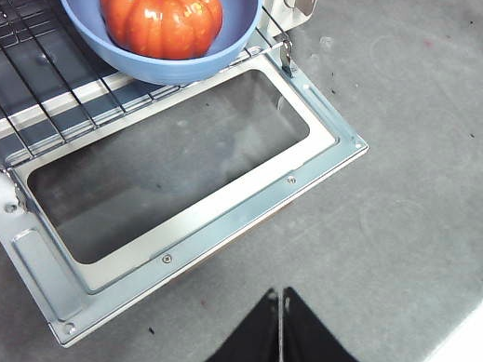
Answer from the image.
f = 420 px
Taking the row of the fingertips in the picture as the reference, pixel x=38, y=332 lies below it.
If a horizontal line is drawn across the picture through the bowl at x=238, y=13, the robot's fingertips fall below it.
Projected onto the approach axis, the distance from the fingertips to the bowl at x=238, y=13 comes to 25.1 cm.
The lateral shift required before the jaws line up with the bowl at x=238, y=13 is 3.4 cm to the left.
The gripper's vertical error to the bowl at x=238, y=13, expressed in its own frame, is 9.2 cm up.
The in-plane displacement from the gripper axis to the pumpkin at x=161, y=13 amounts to 8.2 cm to the left and 8.9 cm up.
